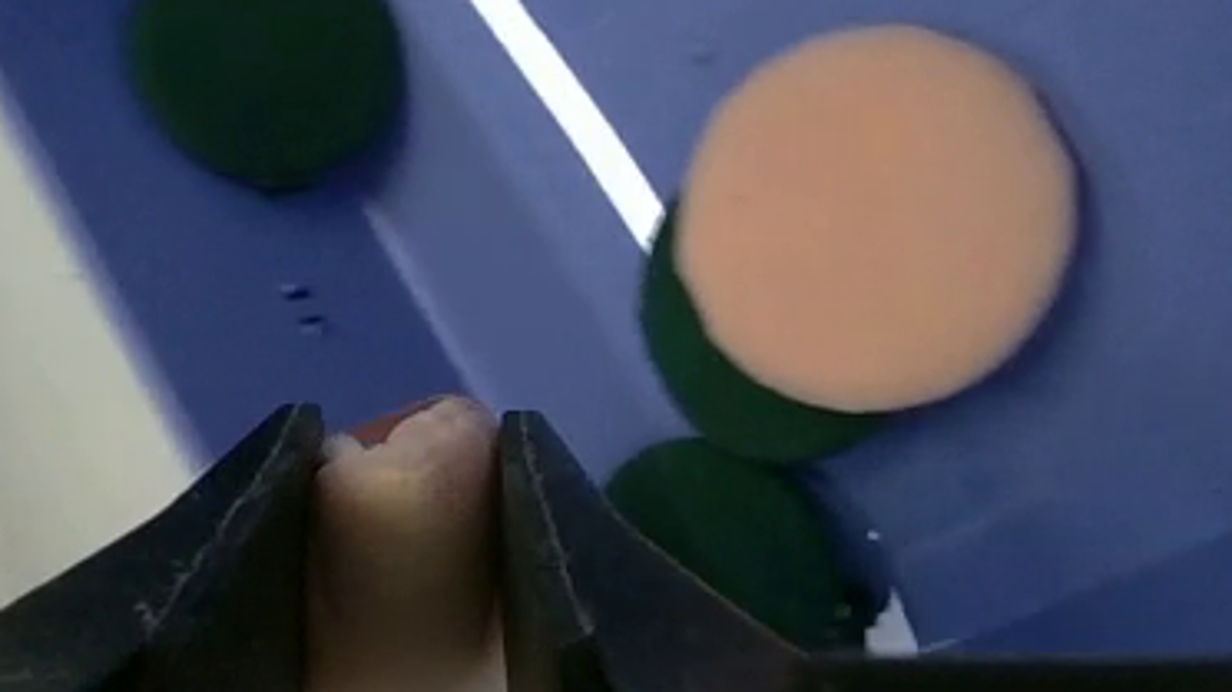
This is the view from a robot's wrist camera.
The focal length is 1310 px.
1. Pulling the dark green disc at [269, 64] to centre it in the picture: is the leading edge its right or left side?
Right.
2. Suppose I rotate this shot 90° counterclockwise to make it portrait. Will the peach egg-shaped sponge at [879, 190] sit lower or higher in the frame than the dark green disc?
Higher.
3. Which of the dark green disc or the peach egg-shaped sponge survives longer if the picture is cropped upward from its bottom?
The dark green disc.
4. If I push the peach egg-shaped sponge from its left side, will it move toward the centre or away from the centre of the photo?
Away from the centre.
